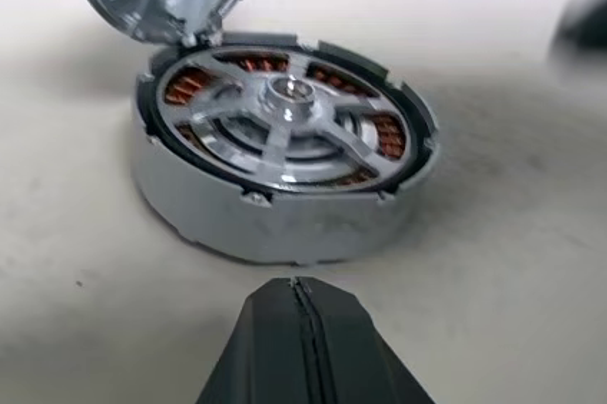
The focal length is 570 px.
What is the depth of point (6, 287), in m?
0.147
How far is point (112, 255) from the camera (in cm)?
15.9
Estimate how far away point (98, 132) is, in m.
0.197
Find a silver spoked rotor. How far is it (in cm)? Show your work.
Location: (278, 118)
Endpoints: (159, 112), (409, 128)
Span in pixels = sqrt((409 - 159)^2 + (128 - 112)^2) = 251 px
Physical span ≈ 8.2 cm
Distance = focal length * physical span / span in pixels = 570 * 8.2 / 251 = 18.6 cm
